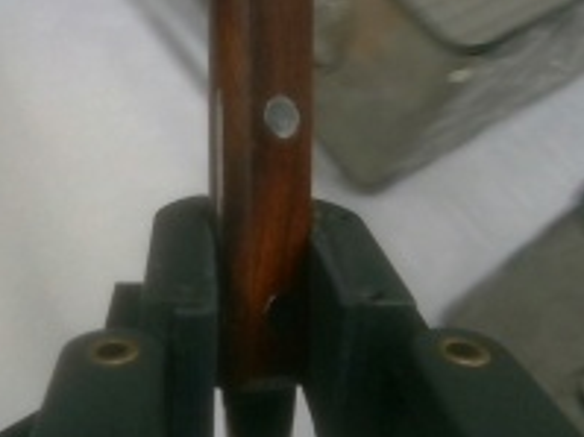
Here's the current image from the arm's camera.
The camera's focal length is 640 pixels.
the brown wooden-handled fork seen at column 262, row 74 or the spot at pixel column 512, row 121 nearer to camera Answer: The brown wooden-handled fork seen at column 262, row 74.
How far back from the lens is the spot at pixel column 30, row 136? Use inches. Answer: 8.5 in.
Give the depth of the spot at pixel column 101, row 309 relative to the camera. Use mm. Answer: 193 mm.
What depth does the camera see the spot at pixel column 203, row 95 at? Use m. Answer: 0.241 m.
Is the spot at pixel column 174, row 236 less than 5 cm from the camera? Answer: Nope.
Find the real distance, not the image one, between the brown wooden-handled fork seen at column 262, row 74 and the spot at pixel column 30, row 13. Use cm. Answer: 19.6 cm.
